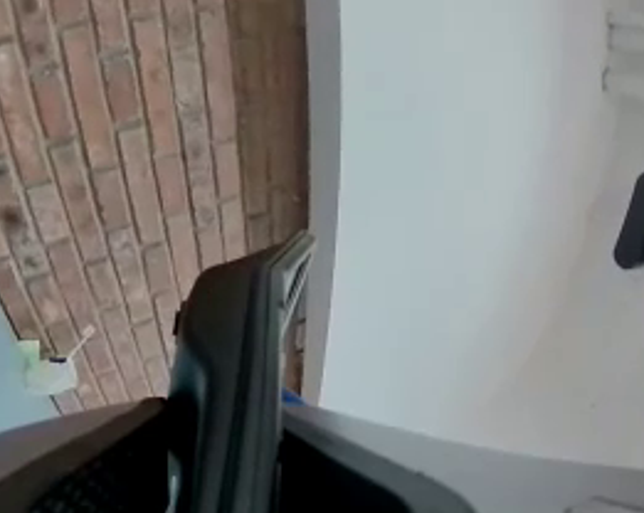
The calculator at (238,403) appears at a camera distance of 3.5 inches.
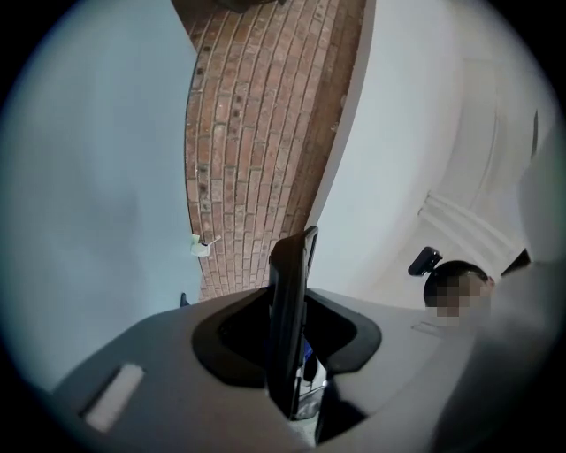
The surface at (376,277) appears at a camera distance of 63.4 inches.
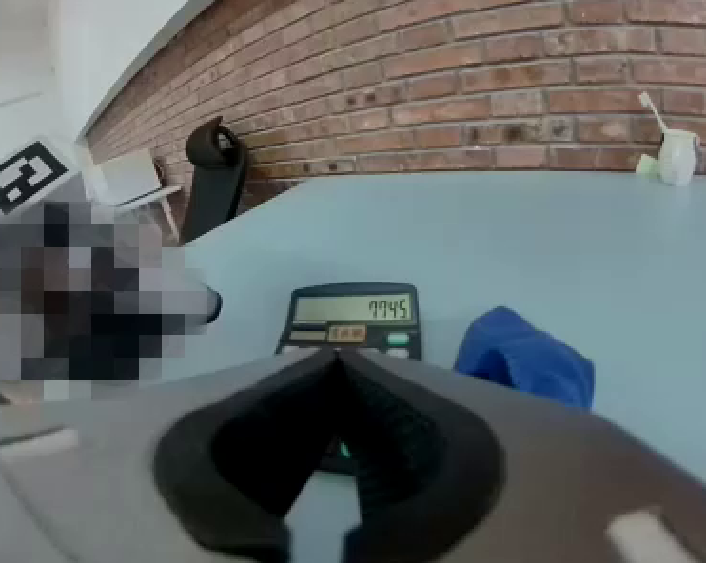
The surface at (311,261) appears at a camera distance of 17.1 inches.
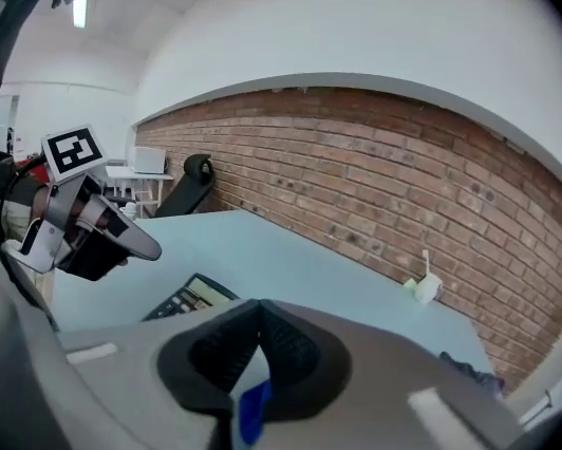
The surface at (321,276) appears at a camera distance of 19.2 inches.
